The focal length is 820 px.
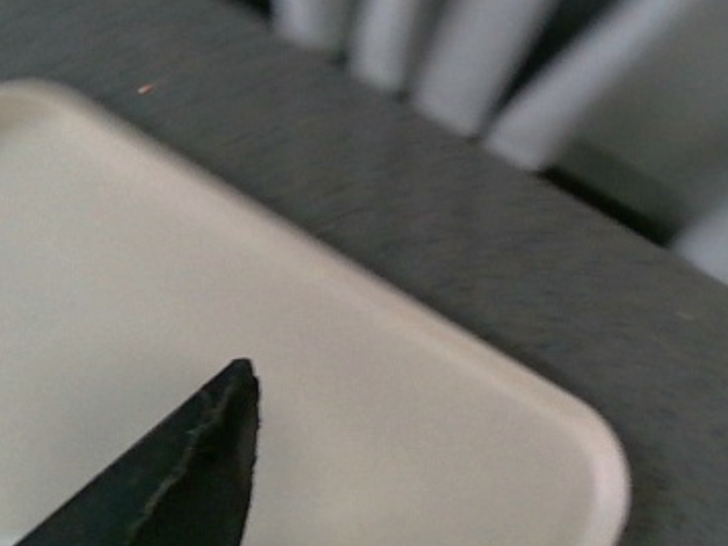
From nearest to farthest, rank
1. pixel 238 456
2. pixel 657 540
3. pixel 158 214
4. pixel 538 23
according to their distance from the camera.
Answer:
pixel 238 456 < pixel 538 23 < pixel 657 540 < pixel 158 214

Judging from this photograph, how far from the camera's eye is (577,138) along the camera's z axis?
34.2 centimetres

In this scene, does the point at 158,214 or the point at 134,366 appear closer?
the point at 134,366

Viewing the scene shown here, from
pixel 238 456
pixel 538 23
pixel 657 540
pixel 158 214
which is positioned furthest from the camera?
pixel 158 214

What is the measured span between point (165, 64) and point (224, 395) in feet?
1.010

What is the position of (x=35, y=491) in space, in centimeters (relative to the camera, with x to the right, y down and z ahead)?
(-11.2, 7.5, 30.5)

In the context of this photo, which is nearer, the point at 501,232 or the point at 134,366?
the point at 134,366

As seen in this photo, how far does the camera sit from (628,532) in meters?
0.313

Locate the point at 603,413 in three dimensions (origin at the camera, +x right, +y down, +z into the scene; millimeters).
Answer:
(97, 57, 328)

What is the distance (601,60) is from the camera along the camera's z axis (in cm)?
28.2

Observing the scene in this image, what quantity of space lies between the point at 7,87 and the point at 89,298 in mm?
99

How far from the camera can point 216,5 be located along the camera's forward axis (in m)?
0.389

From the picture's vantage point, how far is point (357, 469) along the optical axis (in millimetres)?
314

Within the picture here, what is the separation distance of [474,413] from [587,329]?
62 mm

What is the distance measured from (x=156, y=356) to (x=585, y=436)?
0.553ft

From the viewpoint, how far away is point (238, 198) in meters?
0.350

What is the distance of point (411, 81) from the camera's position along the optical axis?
365mm

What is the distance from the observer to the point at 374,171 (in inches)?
14.23

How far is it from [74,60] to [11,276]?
0.335 feet

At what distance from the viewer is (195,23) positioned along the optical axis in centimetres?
38.4

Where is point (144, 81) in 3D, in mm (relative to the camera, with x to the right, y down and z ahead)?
(-96, -85, 370)

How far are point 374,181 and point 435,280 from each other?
2.06 inches

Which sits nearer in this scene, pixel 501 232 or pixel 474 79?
pixel 474 79
